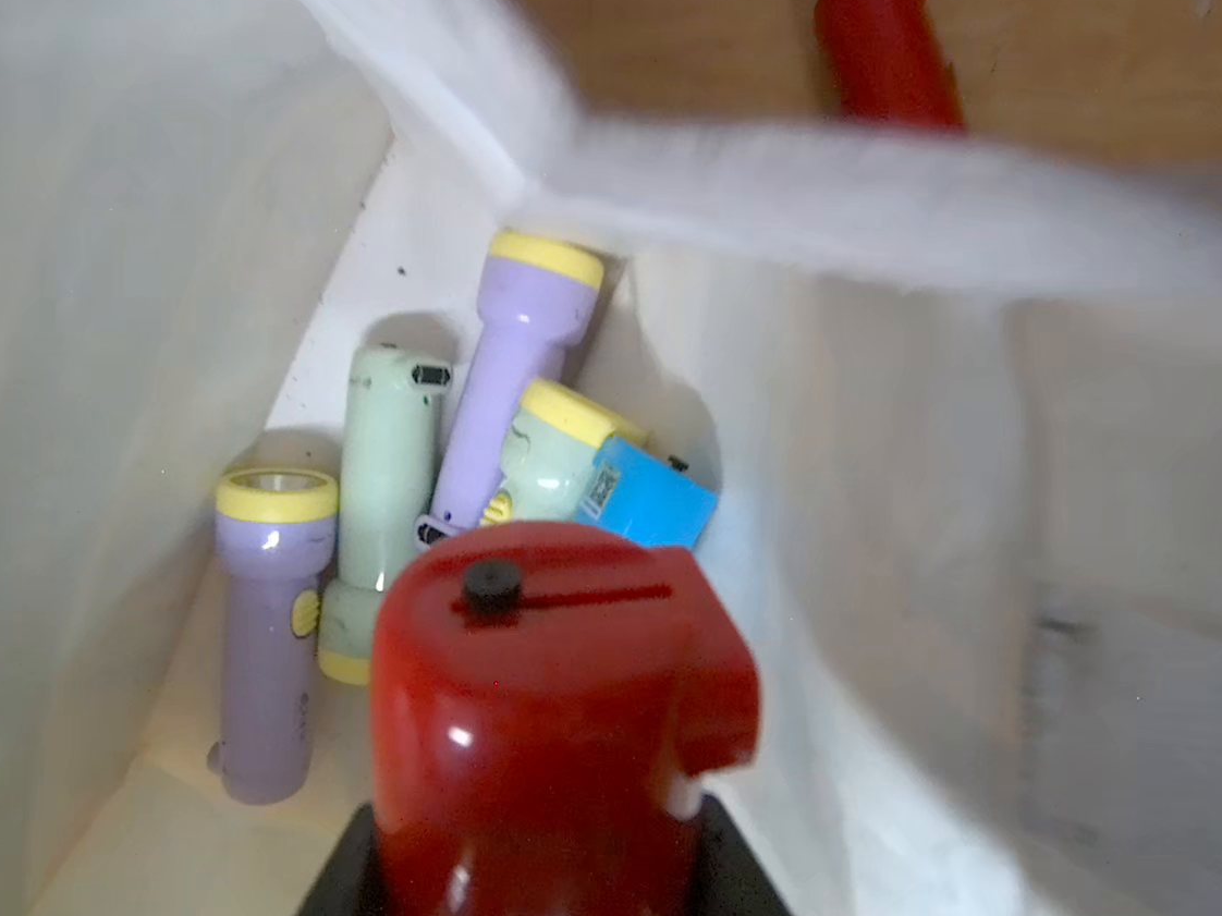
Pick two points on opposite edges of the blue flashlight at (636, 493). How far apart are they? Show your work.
Physical size: about 3.7 cm
Edges: (593, 476), (708, 522)
Size in pixels = sqrt((708 - 593)^2 + (522 - 476)^2) = 124 px
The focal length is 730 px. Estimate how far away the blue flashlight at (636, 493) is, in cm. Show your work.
Depth = focal length * physical size / size in pixels = 730 * 3.7 / 124 = 21.8 cm
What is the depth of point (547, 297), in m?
0.23
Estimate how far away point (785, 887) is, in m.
0.17
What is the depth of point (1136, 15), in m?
0.26
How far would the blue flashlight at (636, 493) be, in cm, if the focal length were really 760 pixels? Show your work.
Depth = focal length * physical size / size in pixels = 760 * 3.7 / 124 = 22.7 cm
